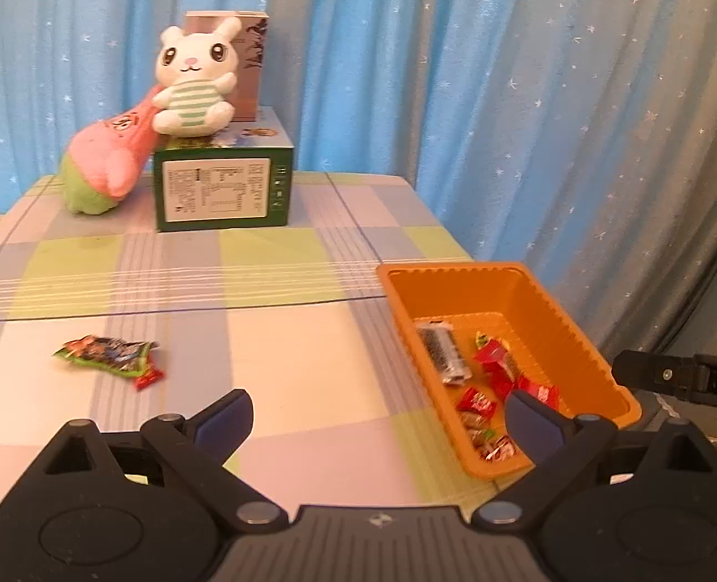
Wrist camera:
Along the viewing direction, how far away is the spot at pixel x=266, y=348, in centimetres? 42.6cm.
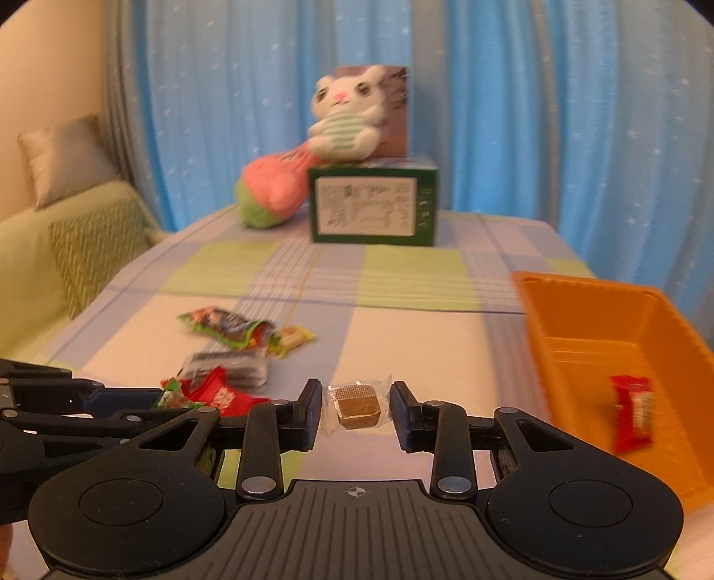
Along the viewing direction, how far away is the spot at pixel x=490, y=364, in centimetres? 29.6cm.
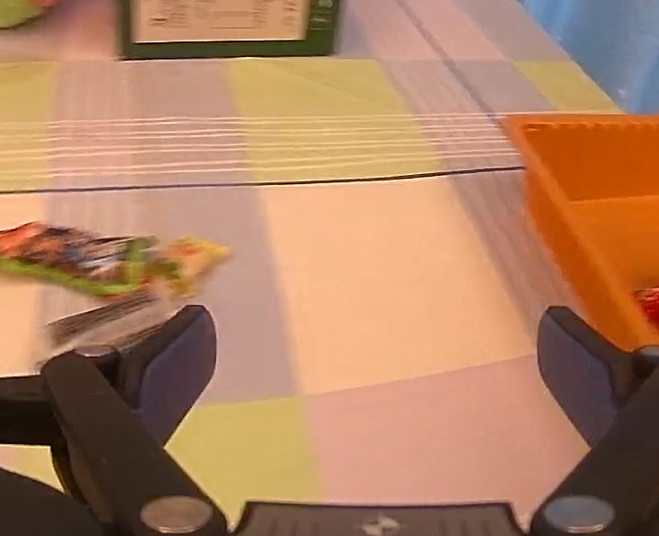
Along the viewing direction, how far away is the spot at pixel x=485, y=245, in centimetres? 46.3cm.
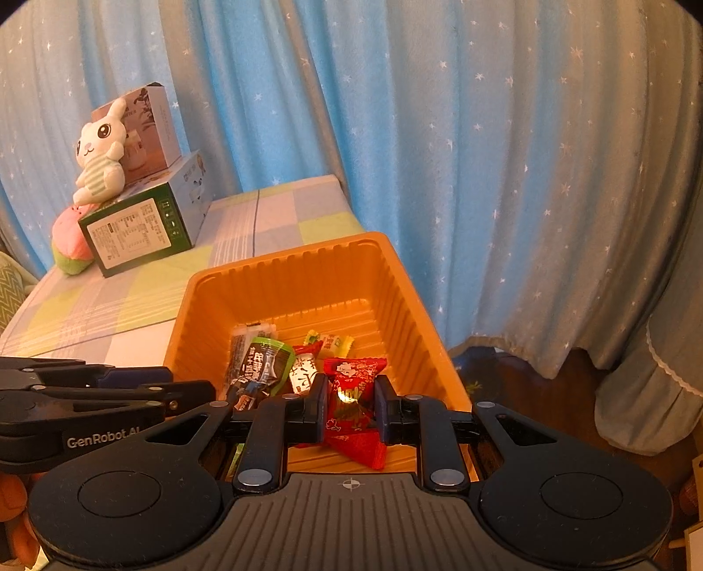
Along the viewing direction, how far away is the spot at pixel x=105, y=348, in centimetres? 34.9cm.
